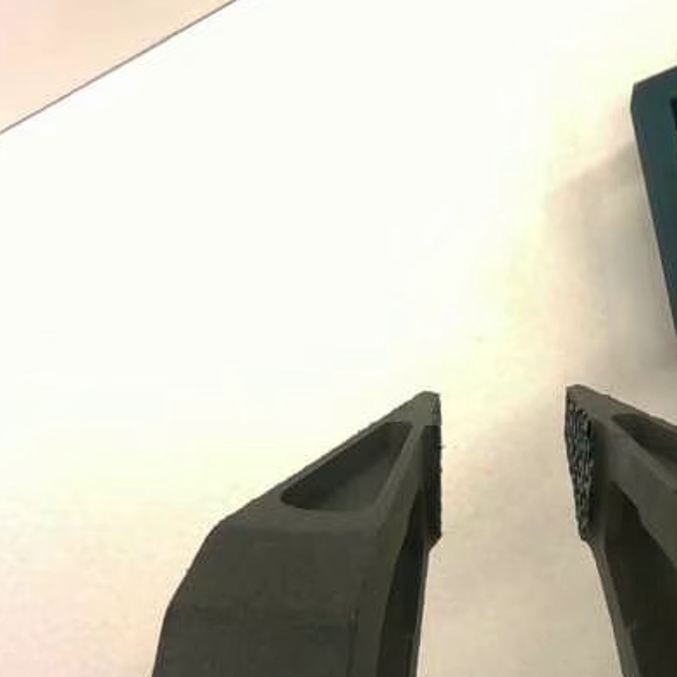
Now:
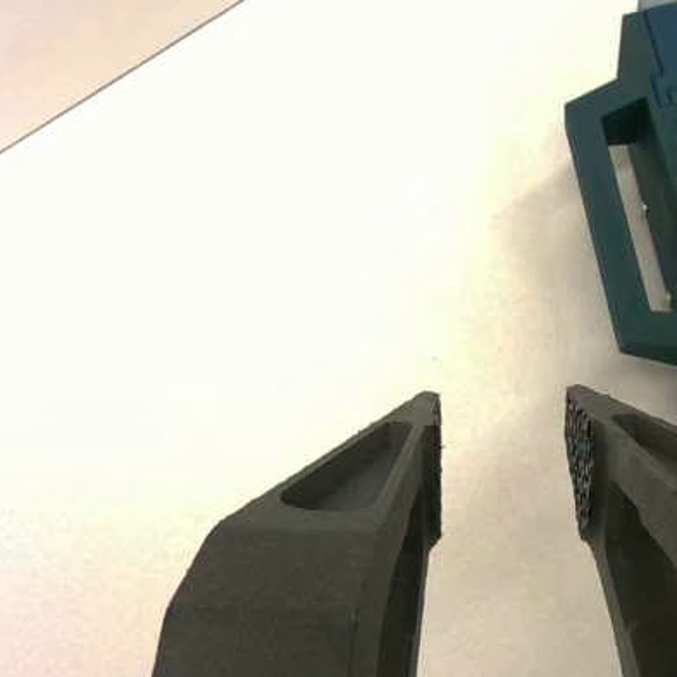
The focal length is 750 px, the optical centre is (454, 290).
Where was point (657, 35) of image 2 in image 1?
out of view
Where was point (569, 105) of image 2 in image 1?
[638, 86]
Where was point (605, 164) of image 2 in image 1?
[673, 148]
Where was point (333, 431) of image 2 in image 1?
[373, 407]
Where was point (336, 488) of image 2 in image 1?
on the gripper
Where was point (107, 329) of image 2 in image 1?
[147, 292]
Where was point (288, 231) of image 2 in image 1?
[335, 202]
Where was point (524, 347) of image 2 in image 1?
[572, 332]
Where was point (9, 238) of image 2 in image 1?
[51, 195]
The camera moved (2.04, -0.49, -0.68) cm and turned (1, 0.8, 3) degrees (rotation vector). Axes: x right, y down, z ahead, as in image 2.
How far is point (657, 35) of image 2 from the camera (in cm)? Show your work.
Same point in image 1: out of view, so can't triangulate
Depth by eye: about 34.9 cm
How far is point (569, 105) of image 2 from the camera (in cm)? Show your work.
Same point in image 1: (638, 86)
Lens distortion: small
Corrected for the turn = (638, 86) rotated by (-1, -0.8, -3) degrees = (616, 92)
Disparity in x = 616 - 569 = 47 px
Pixels from centre = 616 - 454 = 162 px
Depth = (focal length * move right - pixels from centre * move ahead) / disparity = (750 * 2.04 - 162 * (-0.68)) / 47 = (1530 - (-110.16)) / 47 = 1640.16 / 47 = 34.9 cm
